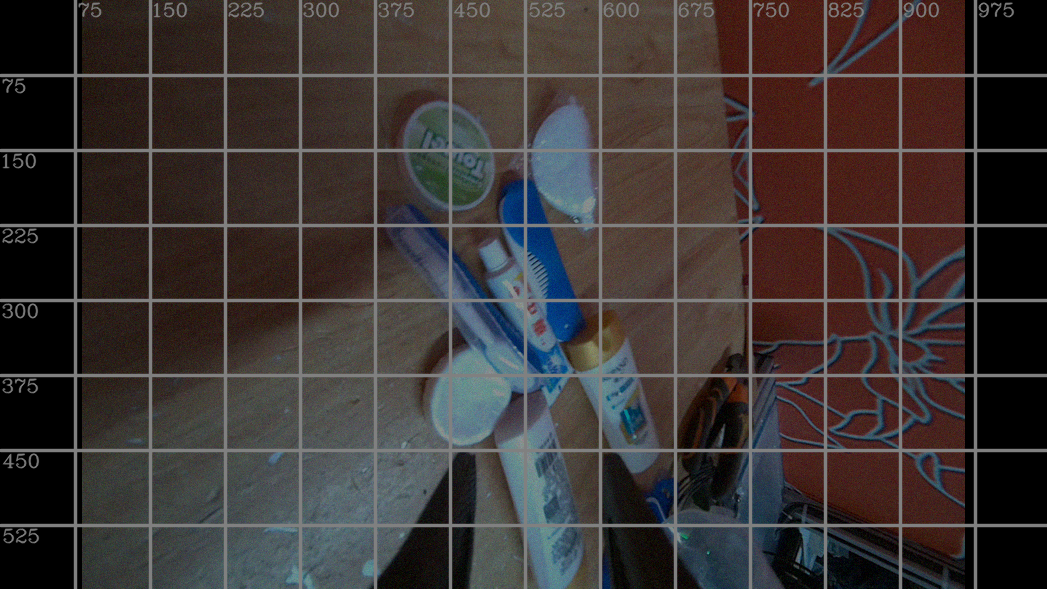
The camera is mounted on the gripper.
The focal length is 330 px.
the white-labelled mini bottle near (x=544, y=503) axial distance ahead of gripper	4.6 centimetres.
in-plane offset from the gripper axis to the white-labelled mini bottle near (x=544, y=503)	0.0 centimetres to the left and 9.1 centimetres down.
